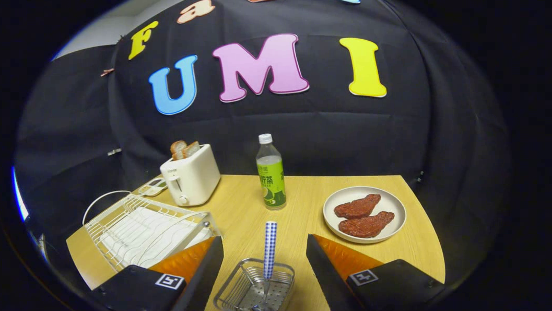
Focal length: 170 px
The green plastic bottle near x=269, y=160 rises 0.200 metres from the work surface.
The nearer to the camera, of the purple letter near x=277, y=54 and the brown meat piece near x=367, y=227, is the brown meat piece.
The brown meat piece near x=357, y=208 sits 0.335 metres from the camera.
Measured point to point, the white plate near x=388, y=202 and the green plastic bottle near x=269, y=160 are 0.314 metres apart.
